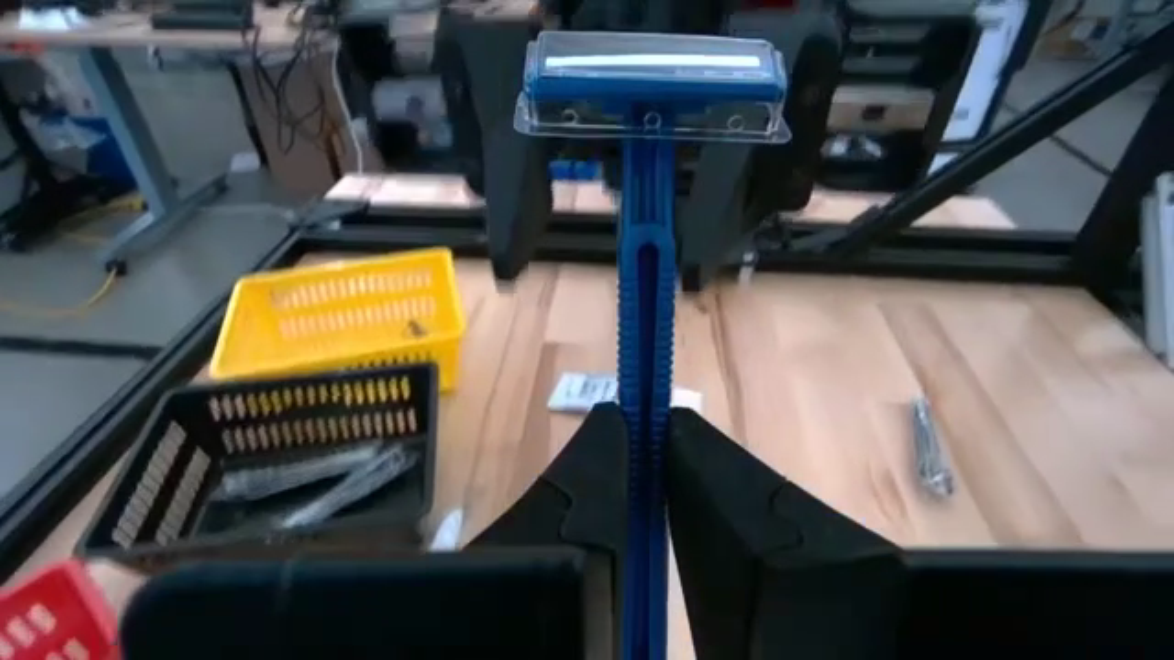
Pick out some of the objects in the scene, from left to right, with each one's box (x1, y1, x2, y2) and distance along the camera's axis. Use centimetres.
- black plastic basket: [79, 365, 438, 570], 30.5 cm
- yellow plastic basket: [209, 249, 464, 390], 46.7 cm
- clear plastic packet: [209, 440, 383, 502], 33.9 cm
- clear plastic packet: [277, 446, 418, 528], 35.0 cm
- white packet: [548, 372, 703, 412], 40.9 cm
- clear plastic packet: [912, 398, 954, 497], 35.7 cm

